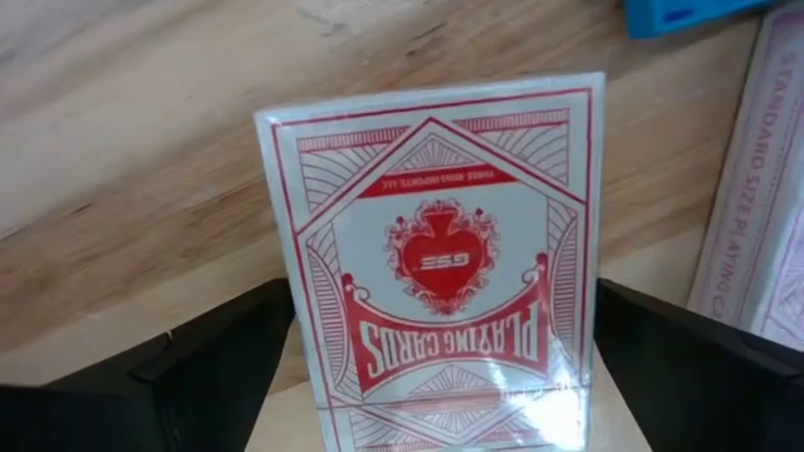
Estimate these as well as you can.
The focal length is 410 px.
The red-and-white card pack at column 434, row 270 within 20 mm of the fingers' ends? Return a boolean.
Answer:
false
